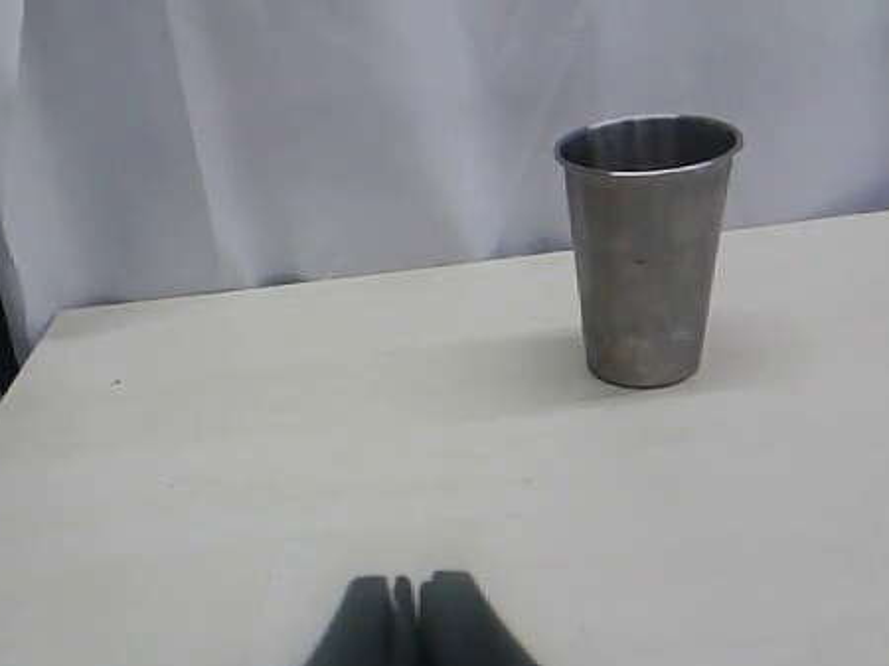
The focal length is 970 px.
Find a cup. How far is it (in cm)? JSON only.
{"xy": [645, 176], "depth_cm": 45.5}
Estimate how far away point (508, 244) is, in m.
0.698
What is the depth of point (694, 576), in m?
0.396
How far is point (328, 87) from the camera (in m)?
0.633
